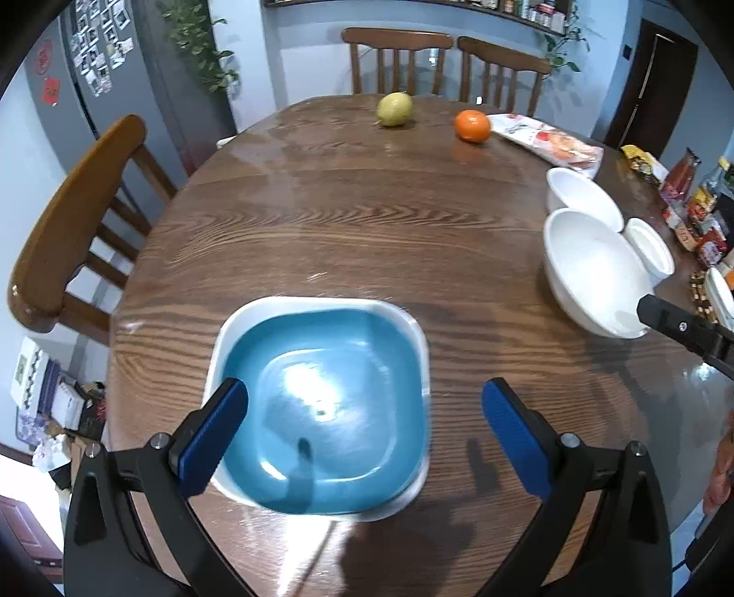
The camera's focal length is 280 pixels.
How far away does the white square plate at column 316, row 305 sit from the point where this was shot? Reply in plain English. The white square plate at column 316, row 305 sits 0.194 m from the camera.
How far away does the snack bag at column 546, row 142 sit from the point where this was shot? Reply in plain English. The snack bag at column 546, row 142 sits 0.337 m from the camera.
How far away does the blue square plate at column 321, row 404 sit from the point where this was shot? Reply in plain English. The blue square plate at column 321, row 404 sits 0.177 m from the camera.
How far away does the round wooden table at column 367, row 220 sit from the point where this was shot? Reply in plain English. The round wooden table at column 367, row 220 sits 0.277 m from the camera.
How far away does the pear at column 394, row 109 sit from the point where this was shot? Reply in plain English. The pear at column 394, row 109 sits 0.361 m from the camera.
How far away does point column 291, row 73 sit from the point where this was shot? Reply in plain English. Point column 291, row 73 sits 0.995 m from the camera.
